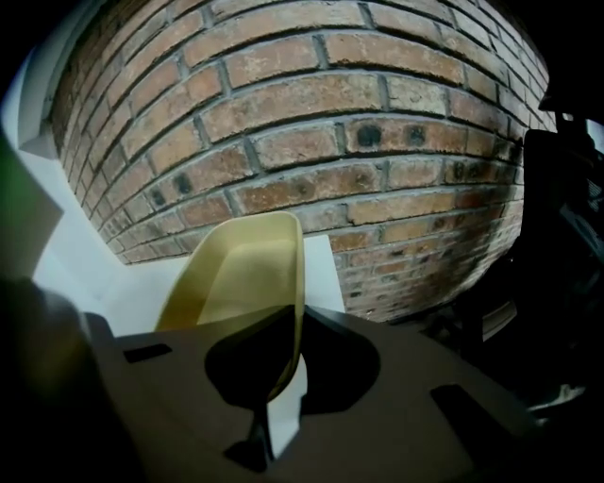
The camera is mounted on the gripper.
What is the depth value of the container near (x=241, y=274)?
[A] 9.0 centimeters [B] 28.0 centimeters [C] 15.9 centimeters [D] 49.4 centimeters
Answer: C
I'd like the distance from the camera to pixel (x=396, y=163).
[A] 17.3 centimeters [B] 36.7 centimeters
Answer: A
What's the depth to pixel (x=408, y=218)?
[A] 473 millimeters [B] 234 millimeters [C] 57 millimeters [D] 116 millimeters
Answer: B
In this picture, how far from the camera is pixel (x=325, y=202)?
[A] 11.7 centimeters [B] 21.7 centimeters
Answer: B
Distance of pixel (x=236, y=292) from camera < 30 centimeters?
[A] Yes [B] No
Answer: A
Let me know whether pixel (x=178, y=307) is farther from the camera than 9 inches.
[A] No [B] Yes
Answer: A
